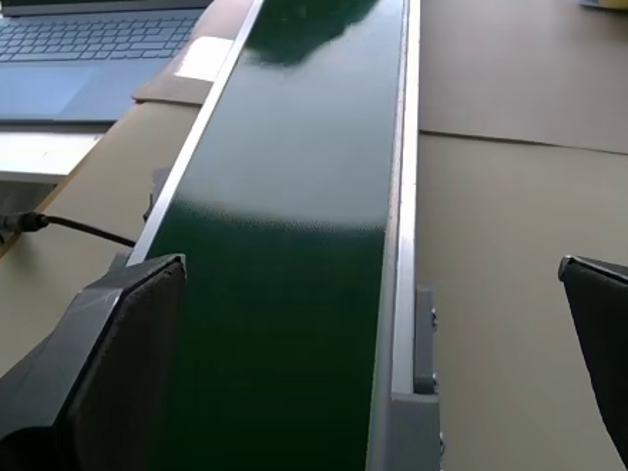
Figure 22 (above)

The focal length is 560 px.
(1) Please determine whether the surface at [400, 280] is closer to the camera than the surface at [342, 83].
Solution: Yes
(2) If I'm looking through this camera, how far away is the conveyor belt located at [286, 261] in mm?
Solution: Around 173 millimetres.
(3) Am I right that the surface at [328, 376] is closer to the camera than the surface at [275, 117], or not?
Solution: Yes
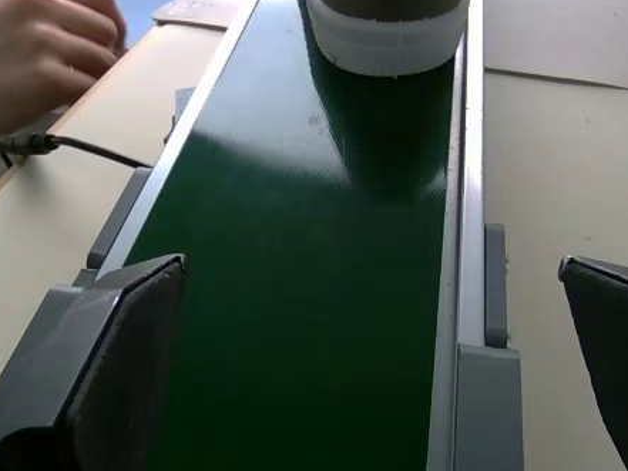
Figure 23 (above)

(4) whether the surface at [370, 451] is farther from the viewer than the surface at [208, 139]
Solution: No
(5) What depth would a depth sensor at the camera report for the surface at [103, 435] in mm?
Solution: The depth is 65 millimetres.
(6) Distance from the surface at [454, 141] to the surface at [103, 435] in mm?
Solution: My estimate is 140 millimetres.
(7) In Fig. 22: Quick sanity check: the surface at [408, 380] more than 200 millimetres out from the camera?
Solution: No
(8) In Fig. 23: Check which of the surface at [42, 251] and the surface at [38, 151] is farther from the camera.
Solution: The surface at [38, 151], I'd say.
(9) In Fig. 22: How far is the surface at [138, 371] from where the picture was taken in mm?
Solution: It's about 78 millimetres away.
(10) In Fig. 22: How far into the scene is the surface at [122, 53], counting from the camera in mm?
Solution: Depth: 597 millimetres.
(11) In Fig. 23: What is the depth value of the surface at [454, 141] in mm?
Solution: The camera is 175 millimetres from the surface at [454, 141].
